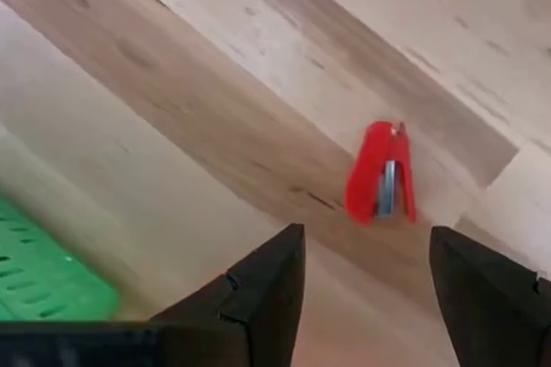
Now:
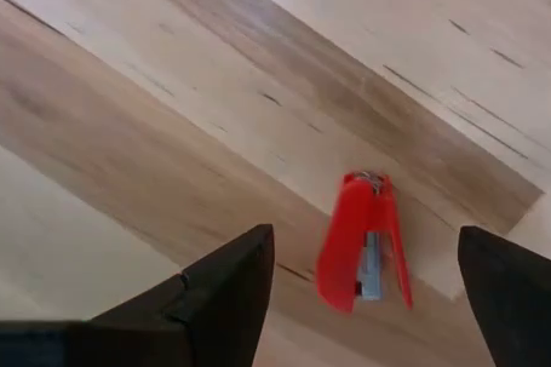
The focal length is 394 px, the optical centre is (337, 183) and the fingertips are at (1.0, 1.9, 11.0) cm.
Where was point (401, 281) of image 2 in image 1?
[408, 211]
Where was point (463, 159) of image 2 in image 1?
[458, 119]
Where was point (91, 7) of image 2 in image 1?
out of view
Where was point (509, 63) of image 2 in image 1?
[497, 51]
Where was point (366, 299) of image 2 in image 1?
[381, 217]
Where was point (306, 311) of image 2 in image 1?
[334, 236]
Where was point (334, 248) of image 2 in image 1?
[358, 179]
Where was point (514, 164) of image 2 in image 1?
[497, 126]
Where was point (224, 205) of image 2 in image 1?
[273, 143]
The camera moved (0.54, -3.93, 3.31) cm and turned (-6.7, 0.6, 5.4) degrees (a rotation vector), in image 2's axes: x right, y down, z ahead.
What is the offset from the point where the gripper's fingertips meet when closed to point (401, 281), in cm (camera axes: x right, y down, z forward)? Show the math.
In image 1: (408, 211)
Lens distortion: small
With the camera's turn undone = (408, 211) rotated by (6.7, -0.6, -5.4) degrees = (404, 158)
Disparity in y = 158 − 281 = -123 px
Pixels from centre = 158 − 183 = -25 px
Depth = (focal length × move down − pixels from centre × move ahead) ÷ disparity = (394 × (-3.93) − (-25) × 3.31) ÷ (-123) = (-1548.42 − (-82.75)) ÷ (-123) = -1465.67 ÷ (-123) = 11.9 cm
Right of the camera = (x − centre x) × depth ÷ focal length = (401 − 337) × 11.9 ÷ 394 = 1.9 cm
Down from the camera = (y − centre y) × depth ÷ focal length = (281 − 183) × 11.9 ÷ 394 = 3.0 cm
From the fingertips = (right, down, depth) − fingertips = (1.9, 3.0, 11.9) − (1.0, 1.9, 11.0) = (0.9, 1.1, 0.9) cm
Between the fingers? maybe
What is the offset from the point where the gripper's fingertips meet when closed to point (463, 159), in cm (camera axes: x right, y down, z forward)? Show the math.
In image 1: (458, 119)
Lens distortion: small
With the camera's turn undone = (458, 119) rotated by (6.7, -0.6, -5.4) degrees = (448, 60)
Disparity in y = 60 − 159 = -99 px
Pixels from centre = 60 − 183 = -123 px
Depth = (focal length × move down − pixels from centre × move ahead) ÷ disparity = (394 × (-3.93) − (-123) × 3.31) ÷ (-99) = (-1548.42 − (-407.13)) ÷ (-99) = -1141.29 ÷ (-99) = 11.5 cm
Right of the camera = (x − centre x) × depth ÷ focal length = (463 − 337) × 11.5 ÷ 394 = 3.7 cm
Down from the camera = (y − centre y) × depth ÷ focal length = (159 − 183) × 11.5 ÷ 394 = -0.7 cm
From the fingertips = (right, down, depth) − fingertips = (3.7, -0.7, 11.5) − (1.0, 1.9, 11.0) = (2.7, -2.6, 0.5) cm
Between the fingers? no
